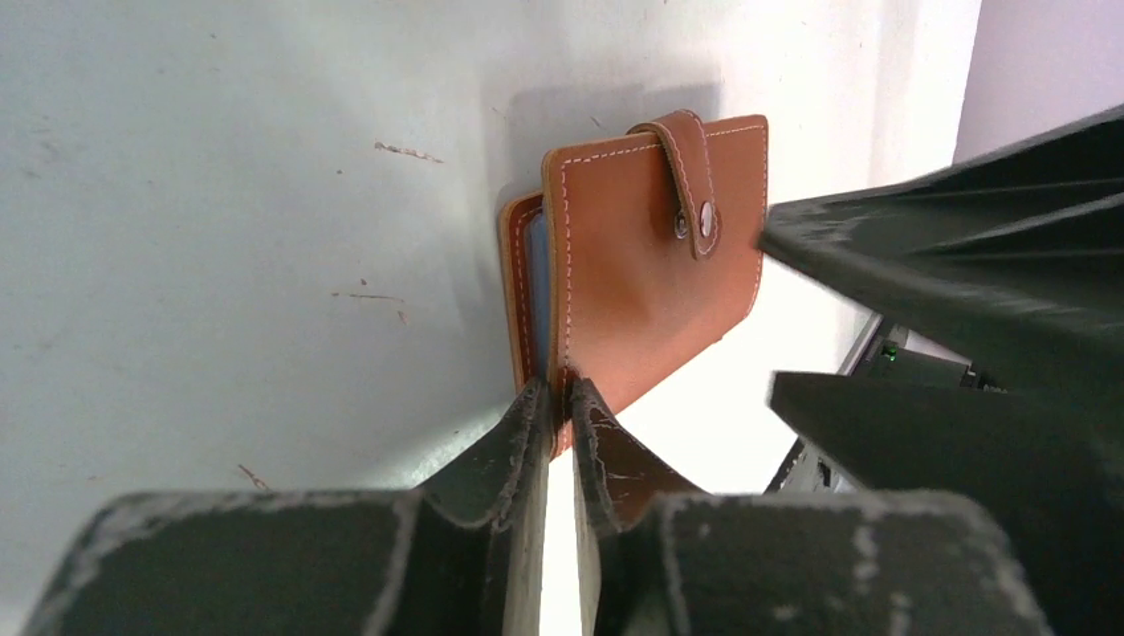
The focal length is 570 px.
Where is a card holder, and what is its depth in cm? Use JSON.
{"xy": [630, 255], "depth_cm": 14.8}
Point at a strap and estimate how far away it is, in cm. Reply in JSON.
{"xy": [676, 126], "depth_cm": 14.9}
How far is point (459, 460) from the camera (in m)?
0.090
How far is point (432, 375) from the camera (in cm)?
12.8
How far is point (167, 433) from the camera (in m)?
0.090
